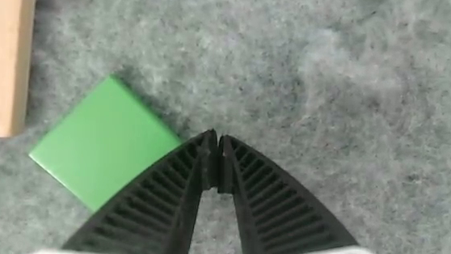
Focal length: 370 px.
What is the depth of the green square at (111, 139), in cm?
11.1
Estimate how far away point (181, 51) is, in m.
0.127
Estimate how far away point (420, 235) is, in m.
0.140
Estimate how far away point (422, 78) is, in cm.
13.7
